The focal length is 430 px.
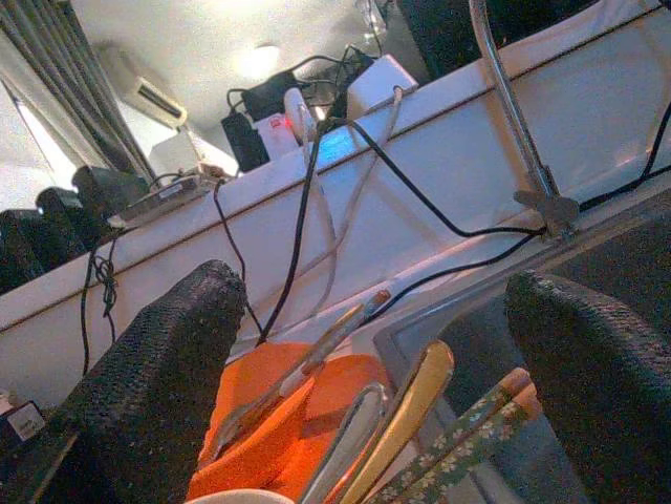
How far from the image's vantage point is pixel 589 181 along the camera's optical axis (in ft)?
1.765

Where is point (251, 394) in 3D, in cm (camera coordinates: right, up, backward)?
(-7.8, -12.8, -38.3)

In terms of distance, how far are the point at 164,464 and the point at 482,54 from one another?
0.503 metres

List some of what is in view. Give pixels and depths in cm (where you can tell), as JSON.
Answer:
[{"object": "orange bowl", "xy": [274, 425], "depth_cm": 26.8}, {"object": "gold spoon", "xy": [410, 399]}]

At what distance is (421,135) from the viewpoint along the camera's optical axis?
50.4 centimetres

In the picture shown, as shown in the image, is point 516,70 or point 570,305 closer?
point 570,305

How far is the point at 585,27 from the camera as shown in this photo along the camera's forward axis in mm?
493

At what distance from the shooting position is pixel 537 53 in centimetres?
49.3

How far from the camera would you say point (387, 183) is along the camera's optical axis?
510 mm

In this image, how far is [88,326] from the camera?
524mm

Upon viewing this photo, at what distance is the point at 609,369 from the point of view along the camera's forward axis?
0.214 feet

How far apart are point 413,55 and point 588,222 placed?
0.335 metres

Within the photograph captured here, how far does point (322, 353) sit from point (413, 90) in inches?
13.04

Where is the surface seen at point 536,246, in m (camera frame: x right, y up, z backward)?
(0.236, 0.007, -0.504)

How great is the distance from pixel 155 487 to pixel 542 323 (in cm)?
7.5

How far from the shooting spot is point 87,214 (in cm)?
55.6
